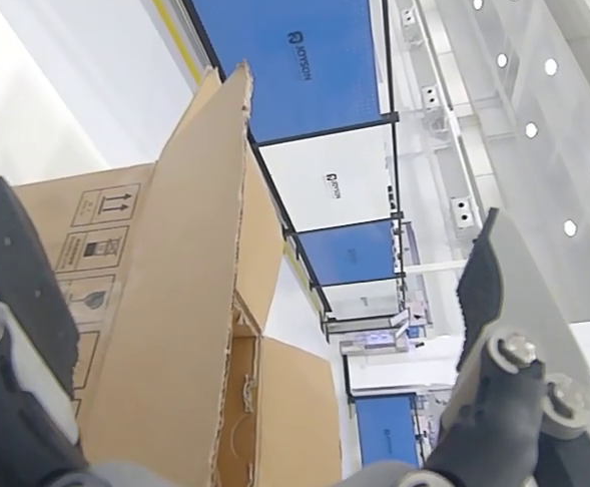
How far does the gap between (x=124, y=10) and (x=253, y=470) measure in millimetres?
1994

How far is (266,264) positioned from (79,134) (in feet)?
0.86

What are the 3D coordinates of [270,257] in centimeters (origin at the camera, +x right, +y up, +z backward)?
(-2.8, -1.5, -58.0)

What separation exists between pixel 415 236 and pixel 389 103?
401.1 centimetres

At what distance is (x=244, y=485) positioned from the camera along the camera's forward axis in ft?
1.66

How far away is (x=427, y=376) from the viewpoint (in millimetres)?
6397

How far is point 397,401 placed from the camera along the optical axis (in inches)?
262.38

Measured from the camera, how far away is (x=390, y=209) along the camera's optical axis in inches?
169.36

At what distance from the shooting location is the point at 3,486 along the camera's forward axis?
2.66 inches

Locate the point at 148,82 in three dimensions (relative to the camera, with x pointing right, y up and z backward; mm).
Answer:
(-665, 735, -2081)

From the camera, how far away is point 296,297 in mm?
4876

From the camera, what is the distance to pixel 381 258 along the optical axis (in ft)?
16.77

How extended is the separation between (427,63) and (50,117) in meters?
7.52

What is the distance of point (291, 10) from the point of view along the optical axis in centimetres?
250.5

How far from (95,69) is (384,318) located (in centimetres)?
525.9

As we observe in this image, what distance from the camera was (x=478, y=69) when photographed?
734.0 cm

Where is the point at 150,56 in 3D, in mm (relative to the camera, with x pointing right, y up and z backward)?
(-675, 879, -2128)

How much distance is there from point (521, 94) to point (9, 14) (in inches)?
281.01
